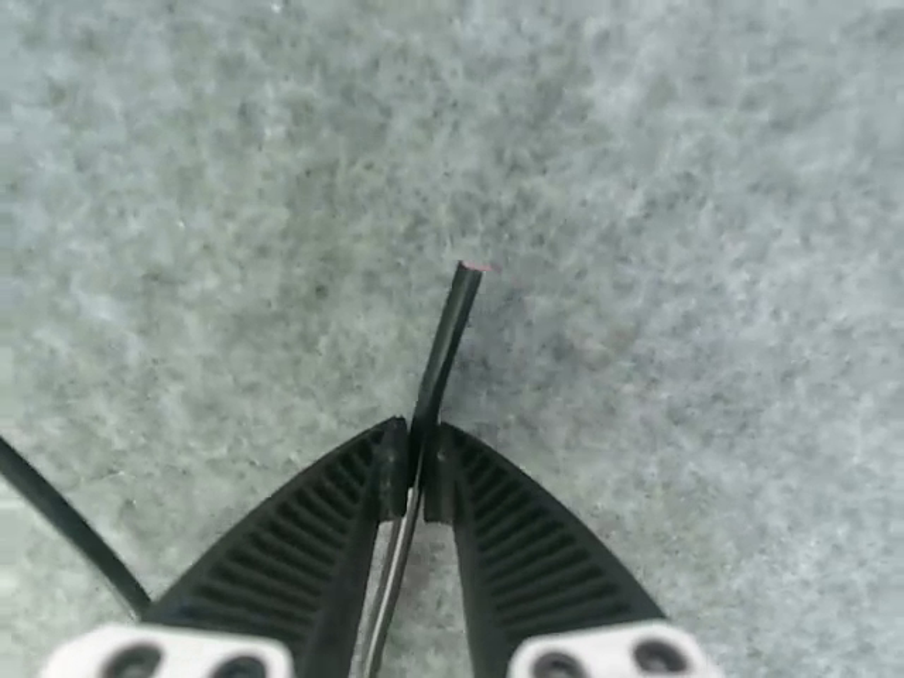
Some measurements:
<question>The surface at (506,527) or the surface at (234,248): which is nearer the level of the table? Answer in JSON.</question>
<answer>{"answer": "surface at (234,248)"}</answer>
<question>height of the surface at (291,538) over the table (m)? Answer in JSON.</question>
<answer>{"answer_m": 0.033}</answer>
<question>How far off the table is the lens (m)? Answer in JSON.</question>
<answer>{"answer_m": 0.113}</answer>
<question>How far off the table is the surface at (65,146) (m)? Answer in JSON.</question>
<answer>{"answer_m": 0.000}</answer>
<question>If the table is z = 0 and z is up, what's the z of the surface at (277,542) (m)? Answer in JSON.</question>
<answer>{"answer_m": 0.034}</answer>
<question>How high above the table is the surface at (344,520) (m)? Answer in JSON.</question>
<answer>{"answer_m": 0.028}</answer>
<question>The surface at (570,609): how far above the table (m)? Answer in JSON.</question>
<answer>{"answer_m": 0.041}</answer>
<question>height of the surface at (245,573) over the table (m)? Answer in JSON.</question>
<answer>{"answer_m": 0.041}</answer>
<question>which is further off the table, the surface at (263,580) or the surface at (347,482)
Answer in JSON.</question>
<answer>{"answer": "surface at (263,580)"}</answer>
